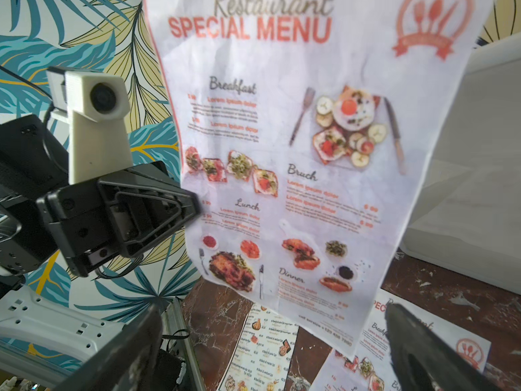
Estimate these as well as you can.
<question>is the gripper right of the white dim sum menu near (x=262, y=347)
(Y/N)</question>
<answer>Y</answer>
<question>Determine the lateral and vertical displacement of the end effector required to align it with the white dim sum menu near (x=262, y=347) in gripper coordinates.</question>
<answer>1.9 centimeters to the left, 31.6 centimeters down</answer>
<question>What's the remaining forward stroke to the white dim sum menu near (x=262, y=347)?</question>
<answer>17.0 centimeters</answer>
